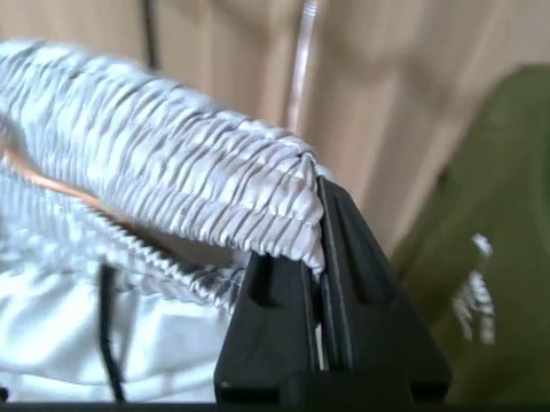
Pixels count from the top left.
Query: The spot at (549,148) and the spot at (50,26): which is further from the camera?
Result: spot at (50,26)
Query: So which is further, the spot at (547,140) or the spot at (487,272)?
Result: spot at (487,272)
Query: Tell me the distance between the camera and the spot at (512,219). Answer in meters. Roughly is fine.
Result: 0.43
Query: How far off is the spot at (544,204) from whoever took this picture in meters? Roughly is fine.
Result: 0.39
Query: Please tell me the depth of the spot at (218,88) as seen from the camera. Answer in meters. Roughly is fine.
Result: 0.79
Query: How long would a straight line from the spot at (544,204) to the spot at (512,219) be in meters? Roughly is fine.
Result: 0.04
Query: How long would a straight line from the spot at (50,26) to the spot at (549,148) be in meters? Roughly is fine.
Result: 1.06
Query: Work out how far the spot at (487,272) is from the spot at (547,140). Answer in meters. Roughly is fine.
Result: 0.18
